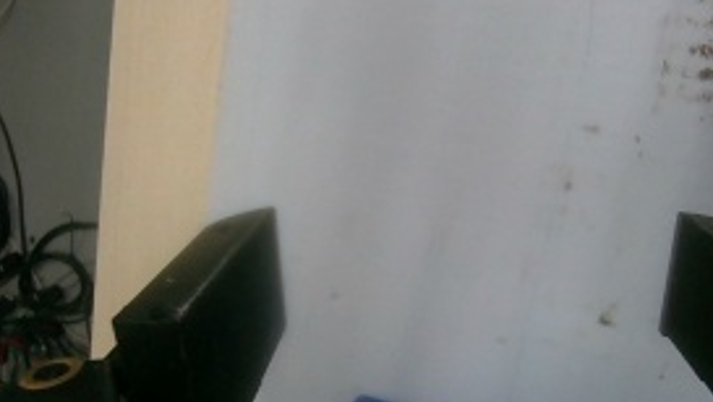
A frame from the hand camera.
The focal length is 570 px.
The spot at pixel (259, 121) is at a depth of 13.6 in.
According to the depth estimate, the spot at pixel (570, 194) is 11.4 in from the camera.
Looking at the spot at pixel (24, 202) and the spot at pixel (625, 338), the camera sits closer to the spot at pixel (625, 338).
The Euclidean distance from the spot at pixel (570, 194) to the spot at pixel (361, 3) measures 6.0 in.
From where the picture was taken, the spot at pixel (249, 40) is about 13.4 in away.
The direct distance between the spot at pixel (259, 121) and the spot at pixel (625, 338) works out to 9.5 in.
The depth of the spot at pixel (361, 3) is 12.4 in.
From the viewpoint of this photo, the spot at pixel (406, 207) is 12.6 in away.
